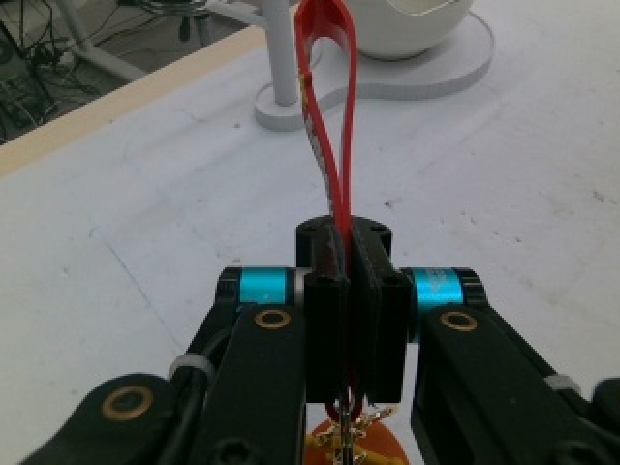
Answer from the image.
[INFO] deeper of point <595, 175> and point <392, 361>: point <595, 175>
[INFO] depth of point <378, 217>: 297 mm
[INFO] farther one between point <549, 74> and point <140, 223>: point <549, 74>
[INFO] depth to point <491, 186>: 308 mm
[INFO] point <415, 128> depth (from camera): 351 mm
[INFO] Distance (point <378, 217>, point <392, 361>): 220 mm
